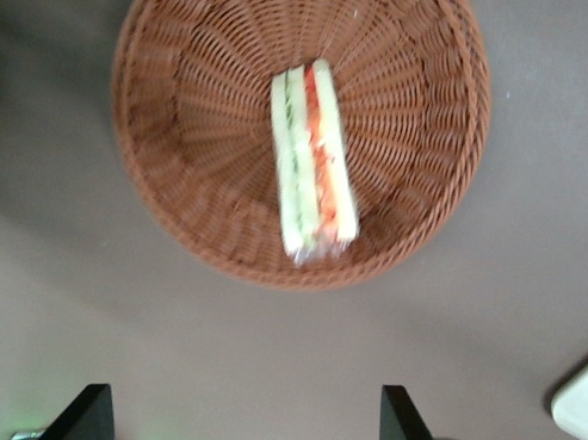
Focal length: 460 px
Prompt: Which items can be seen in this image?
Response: The image shows a woven basket, a wrapped sandwich, two dark gripper fingers, and part of a white object on a grey surface.

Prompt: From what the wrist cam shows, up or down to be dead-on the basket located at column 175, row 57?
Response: It's up.

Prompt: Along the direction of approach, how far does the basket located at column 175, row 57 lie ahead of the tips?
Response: 10.1 inches more.

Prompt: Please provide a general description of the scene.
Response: A wrapped sandwich lies in a round, brown woven basket on a plain grey surface. Two dark gripper fingers appear along the bottom edge of the image, and part of a white object is visible at the lower right.

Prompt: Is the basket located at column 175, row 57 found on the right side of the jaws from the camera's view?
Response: no

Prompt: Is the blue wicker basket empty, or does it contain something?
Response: The wicker basket is brown rather than blue, and it contains a wrapped sandwich.

